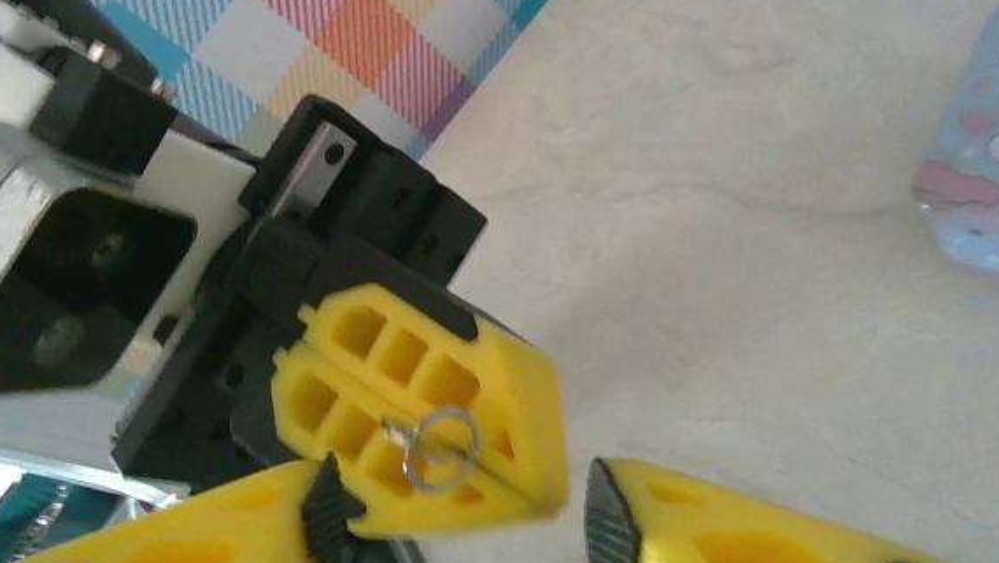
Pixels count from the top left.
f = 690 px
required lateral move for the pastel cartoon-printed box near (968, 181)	right
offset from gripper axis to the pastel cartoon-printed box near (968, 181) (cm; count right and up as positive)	[24, -5]
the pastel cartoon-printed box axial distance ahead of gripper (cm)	24
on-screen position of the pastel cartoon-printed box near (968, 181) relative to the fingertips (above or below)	above
